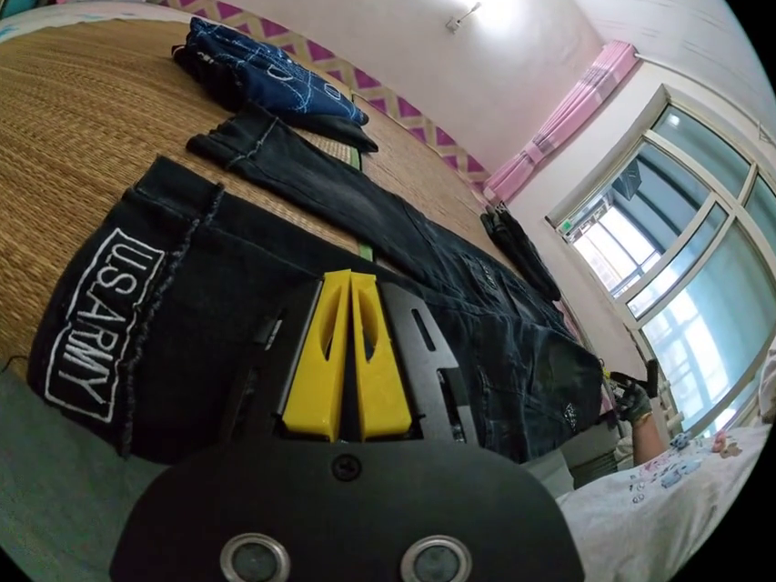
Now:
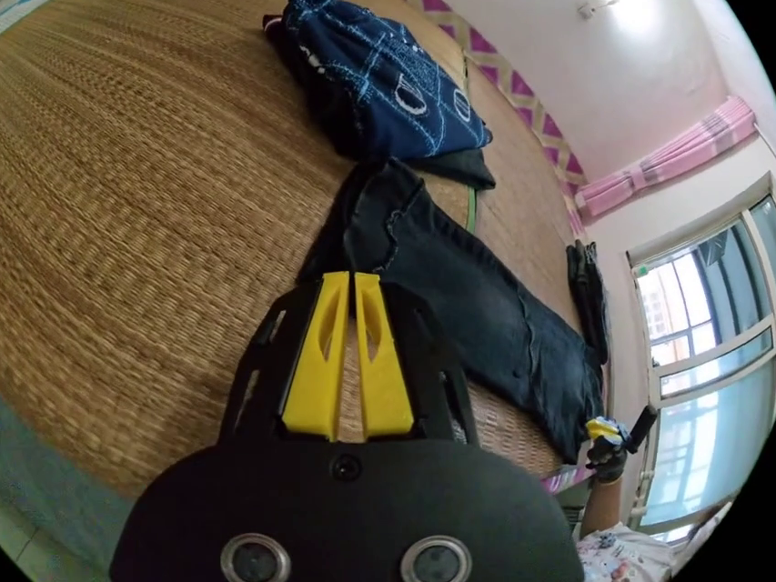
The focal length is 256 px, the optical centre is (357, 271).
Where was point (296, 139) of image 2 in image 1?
[193, 101]
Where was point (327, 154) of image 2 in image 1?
[217, 109]
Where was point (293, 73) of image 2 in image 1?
[193, 77]
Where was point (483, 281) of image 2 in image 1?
[375, 192]
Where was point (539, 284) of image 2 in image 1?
[451, 226]
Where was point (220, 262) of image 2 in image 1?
[129, 137]
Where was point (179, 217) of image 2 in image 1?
[106, 120]
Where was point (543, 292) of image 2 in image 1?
[459, 233]
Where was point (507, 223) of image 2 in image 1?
[400, 180]
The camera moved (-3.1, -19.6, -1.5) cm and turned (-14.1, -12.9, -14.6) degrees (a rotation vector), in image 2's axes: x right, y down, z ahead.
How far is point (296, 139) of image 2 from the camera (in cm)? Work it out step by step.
Same point in image 1: (193, 101)
Lens distortion: too large to triangulate
Estimated depth ≈ 24.1 cm
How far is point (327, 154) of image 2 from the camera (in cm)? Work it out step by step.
Same point in image 1: (217, 109)
Lens distortion: too large to triangulate
Estimated depth ≈ 25.7 cm
